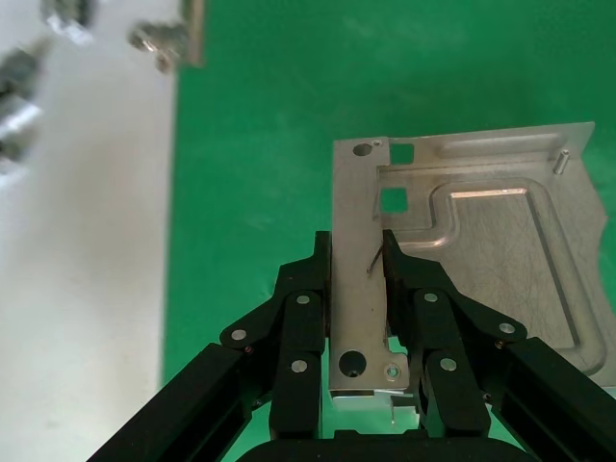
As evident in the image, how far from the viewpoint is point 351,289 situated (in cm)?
14.8

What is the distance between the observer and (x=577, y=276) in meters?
0.17

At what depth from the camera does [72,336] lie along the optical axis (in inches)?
12.45

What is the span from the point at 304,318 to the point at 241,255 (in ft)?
0.58

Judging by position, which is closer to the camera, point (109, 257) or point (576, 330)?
point (576, 330)

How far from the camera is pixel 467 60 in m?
0.27

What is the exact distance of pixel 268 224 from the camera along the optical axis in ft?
0.93

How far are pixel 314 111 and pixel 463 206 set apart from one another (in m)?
0.14

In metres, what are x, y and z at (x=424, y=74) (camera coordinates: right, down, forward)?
(0.077, -0.103, 0.274)

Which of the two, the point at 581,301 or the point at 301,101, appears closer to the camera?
the point at 581,301

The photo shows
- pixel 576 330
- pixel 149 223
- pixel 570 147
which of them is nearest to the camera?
pixel 576 330

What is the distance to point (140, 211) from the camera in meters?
0.32

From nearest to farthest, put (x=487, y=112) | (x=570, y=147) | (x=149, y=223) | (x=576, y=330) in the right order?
(x=576, y=330) → (x=570, y=147) → (x=487, y=112) → (x=149, y=223)

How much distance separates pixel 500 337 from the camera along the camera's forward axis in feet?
0.34

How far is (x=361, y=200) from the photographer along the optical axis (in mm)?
173

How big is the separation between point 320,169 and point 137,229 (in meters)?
0.15

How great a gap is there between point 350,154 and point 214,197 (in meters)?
0.14

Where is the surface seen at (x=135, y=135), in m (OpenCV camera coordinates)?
(-0.140, -0.078, 0.347)

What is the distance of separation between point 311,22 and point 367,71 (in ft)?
0.22

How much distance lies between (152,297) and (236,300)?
6.7cm

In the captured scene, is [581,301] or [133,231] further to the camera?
[133,231]

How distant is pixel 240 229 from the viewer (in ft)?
0.95

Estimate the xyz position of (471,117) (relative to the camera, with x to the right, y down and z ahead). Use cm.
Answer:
(10.2, -7.0, 25.6)
